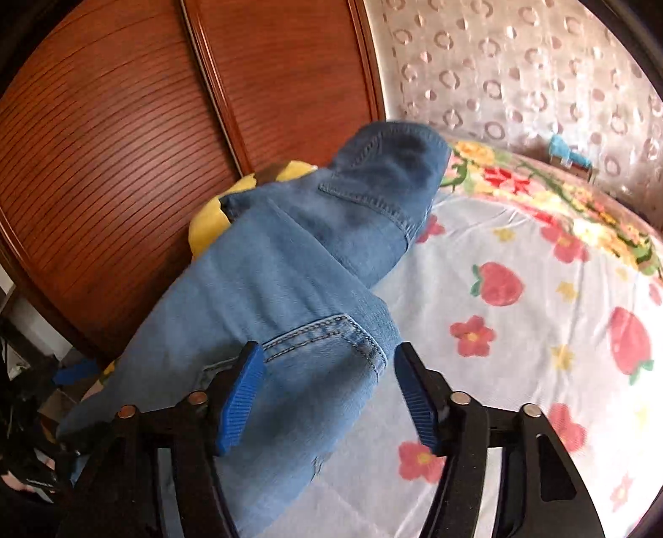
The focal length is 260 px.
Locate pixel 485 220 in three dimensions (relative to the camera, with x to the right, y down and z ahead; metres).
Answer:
(0.197, -0.065, 0.302)

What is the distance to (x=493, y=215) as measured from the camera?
30.5 centimetres

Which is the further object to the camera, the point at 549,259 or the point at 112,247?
the point at 112,247

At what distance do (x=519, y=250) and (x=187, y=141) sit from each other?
0.660m

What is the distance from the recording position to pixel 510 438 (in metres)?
0.061

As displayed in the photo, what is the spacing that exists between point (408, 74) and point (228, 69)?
1.508 m

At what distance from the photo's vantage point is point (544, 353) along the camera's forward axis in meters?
0.170

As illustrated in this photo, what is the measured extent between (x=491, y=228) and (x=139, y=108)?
2.205 ft

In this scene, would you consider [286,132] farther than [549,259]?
Yes

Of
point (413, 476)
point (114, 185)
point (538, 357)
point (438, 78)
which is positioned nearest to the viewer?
point (413, 476)

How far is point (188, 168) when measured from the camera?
53.4 centimetres

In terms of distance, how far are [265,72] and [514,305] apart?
77.8cm

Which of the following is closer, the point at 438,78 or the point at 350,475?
the point at 350,475

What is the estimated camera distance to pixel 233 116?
22.51 inches

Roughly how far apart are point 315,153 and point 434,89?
1281 millimetres

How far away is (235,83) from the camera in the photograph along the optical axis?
1.774 feet

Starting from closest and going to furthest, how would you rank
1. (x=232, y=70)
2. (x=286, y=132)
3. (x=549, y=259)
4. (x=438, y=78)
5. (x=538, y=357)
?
(x=538, y=357) → (x=549, y=259) → (x=232, y=70) → (x=286, y=132) → (x=438, y=78)

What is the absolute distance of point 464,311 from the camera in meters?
0.220

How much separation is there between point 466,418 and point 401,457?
0.388 ft

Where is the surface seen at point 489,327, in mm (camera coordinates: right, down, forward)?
(139, 49, 202)

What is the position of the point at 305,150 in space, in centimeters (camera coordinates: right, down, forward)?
(-8.3, -38.7, 80.9)

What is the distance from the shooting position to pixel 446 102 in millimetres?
1459

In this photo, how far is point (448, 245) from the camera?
280 mm
